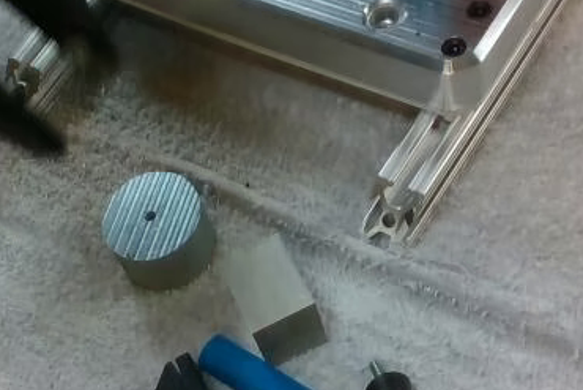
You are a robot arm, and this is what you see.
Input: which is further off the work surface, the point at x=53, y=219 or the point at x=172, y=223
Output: point at x=172, y=223
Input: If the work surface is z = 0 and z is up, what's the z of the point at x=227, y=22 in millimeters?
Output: 36
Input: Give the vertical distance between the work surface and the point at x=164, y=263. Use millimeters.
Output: 23
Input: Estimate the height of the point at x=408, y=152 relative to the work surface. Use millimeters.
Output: 22
